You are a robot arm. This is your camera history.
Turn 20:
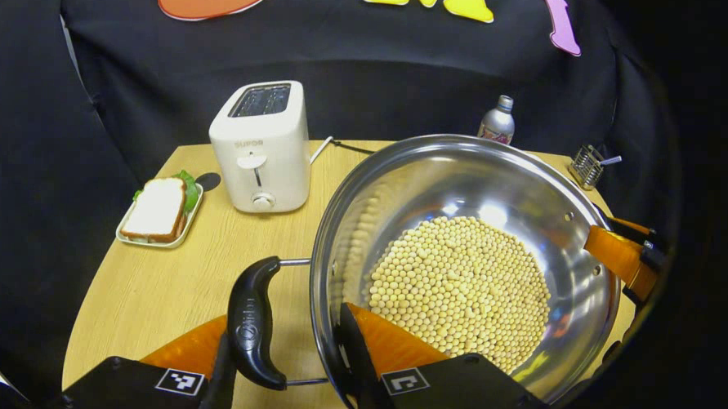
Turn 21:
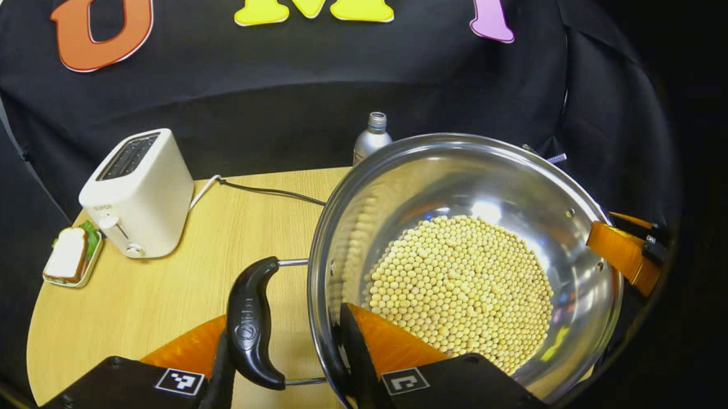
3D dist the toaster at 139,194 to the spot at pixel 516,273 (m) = 0.438
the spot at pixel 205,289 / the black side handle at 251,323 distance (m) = 0.268
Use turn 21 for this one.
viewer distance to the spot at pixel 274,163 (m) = 0.604
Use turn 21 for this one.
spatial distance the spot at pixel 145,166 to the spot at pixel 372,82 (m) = 0.499
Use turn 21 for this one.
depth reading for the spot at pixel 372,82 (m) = 0.540
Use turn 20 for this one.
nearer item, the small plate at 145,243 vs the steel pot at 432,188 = steel pot
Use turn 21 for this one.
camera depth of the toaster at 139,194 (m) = 0.245
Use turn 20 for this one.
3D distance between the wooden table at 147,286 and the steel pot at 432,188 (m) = 0.367
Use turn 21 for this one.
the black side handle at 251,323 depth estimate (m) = 0.100
